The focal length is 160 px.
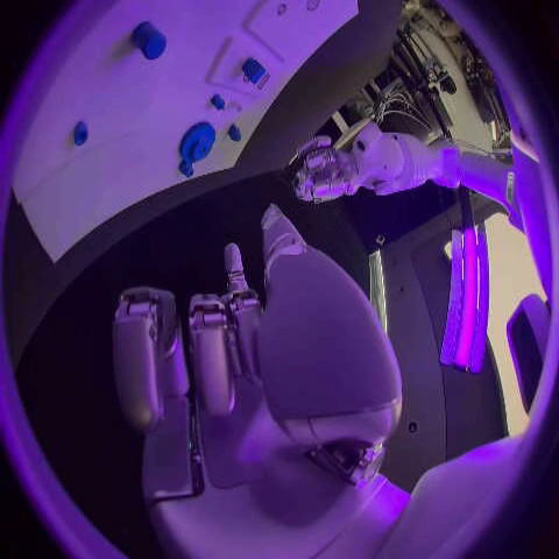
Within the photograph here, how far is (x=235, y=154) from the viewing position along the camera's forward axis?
12.17 inches

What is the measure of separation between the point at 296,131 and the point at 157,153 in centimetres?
43.2

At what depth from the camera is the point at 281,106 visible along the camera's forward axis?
0.856 feet

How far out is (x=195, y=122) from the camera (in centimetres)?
15.9

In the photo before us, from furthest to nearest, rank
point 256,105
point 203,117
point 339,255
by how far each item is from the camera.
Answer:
point 339,255 → point 256,105 → point 203,117

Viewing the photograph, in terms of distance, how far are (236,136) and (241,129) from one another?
40 mm

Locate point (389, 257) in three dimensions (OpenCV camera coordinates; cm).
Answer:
(177.9, -26.5, 205.3)

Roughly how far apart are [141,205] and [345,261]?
177.5cm

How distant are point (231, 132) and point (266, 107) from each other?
0.086 metres

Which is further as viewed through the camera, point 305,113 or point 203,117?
point 305,113

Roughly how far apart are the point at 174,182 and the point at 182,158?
43 mm

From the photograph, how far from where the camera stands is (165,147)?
153 mm

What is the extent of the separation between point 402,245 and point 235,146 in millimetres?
2691

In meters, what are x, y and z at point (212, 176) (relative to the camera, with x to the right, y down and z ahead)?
(-0.146, -0.193, 0.322)

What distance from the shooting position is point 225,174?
359mm

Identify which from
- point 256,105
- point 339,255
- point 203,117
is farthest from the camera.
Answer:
point 339,255

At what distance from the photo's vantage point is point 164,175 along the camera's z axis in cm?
19.2

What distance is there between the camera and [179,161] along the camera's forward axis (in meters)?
0.196

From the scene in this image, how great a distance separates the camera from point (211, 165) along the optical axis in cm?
27.8

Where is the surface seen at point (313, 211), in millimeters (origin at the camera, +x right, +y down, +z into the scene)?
(396, -554, 1517)

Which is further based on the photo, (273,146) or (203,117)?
(273,146)

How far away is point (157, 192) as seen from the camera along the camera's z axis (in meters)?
0.211

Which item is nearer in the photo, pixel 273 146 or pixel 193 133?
pixel 193 133
